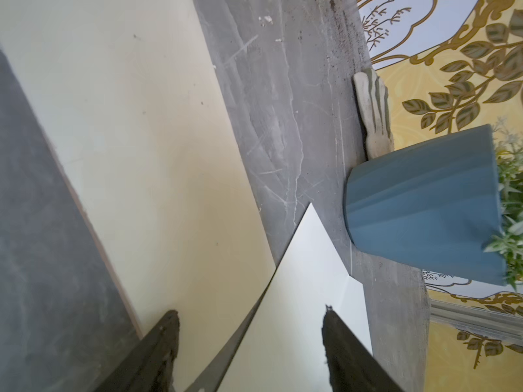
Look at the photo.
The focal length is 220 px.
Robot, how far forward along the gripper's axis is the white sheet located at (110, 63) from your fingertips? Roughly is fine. Roughly 2 inches ahead of the tips.
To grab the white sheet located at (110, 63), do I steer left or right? From what I can see, left.
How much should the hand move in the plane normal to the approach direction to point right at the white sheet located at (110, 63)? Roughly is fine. Shift 3 inches to the left and 4 inches up.
